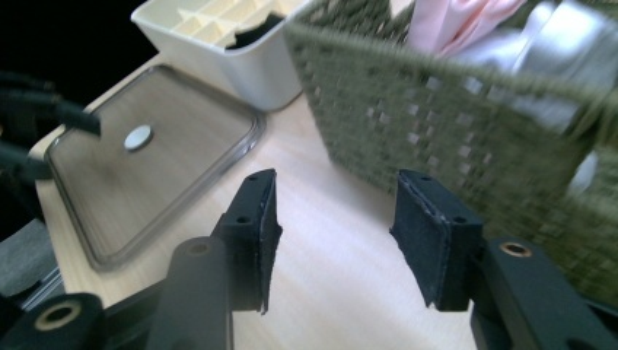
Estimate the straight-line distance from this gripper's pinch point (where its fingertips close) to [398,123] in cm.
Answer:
6.9

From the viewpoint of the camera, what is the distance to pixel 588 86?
0.090m

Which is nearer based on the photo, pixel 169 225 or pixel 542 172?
pixel 542 172

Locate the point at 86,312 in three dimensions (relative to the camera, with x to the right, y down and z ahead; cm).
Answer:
(-3.8, 2.4, 5.4)

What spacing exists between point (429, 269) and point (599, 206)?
0.083 metres

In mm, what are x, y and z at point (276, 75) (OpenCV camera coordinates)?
(-30, -91, 292)

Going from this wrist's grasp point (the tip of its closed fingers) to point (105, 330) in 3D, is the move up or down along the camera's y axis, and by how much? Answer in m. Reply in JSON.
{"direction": "down", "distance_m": 0.022}

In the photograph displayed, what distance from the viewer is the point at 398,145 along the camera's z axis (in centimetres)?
17.4

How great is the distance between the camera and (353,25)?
0.207 meters

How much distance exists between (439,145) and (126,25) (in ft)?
4.377

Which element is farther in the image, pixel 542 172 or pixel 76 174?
pixel 76 174

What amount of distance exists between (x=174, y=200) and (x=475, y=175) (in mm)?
248

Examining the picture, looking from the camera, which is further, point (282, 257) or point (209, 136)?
point (209, 136)

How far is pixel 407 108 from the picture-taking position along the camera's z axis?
0.147m

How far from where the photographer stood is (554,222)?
0.431ft

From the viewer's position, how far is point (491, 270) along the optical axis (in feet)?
0.213

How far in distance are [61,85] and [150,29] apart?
964mm

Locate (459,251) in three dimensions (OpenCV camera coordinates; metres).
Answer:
(0.034, 0.017, 0.071)

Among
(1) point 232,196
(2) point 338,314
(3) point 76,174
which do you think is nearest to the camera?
(2) point 338,314

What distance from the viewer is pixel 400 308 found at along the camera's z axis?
0.180 m

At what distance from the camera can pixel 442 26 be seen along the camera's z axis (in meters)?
0.230

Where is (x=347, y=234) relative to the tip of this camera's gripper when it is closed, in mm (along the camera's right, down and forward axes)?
(18, 35, 106)

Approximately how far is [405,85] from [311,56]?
0.198 ft

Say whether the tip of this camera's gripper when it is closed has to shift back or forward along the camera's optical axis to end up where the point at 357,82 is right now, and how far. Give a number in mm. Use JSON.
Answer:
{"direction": "forward", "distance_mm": 48}

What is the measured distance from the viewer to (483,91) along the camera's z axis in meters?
0.111

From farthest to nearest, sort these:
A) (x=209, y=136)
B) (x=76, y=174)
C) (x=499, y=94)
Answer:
(x=76, y=174)
(x=209, y=136)
(x=499, y=94)
